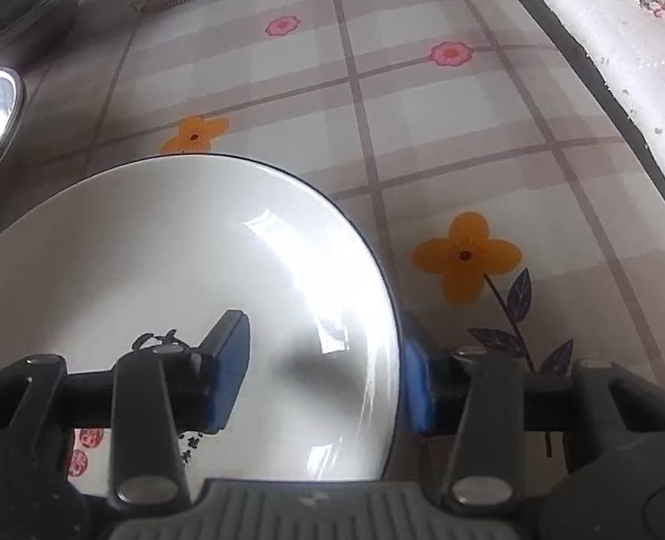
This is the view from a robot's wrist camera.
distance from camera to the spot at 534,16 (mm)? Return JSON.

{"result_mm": 287}

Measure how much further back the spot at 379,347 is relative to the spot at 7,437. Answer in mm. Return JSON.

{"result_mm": 69}

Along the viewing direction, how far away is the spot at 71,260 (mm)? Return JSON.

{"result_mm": 193}

